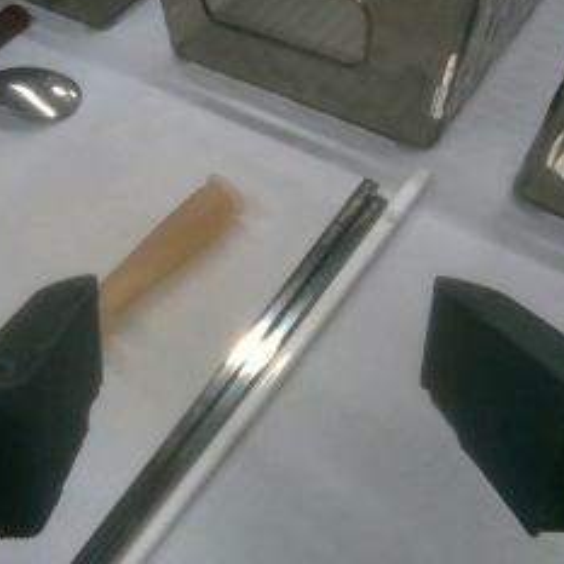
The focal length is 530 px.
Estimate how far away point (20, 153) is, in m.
0.261
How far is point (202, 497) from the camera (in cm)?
16.5
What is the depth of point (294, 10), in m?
0.214
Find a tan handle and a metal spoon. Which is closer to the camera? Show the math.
Tan handle: at (199, 219), depth ~ 20.7 cm
Metal spoon: at (32, 90), depth ~ 27.4 cm
Comparison: 20.7 < 27.4
Answer: tan handle
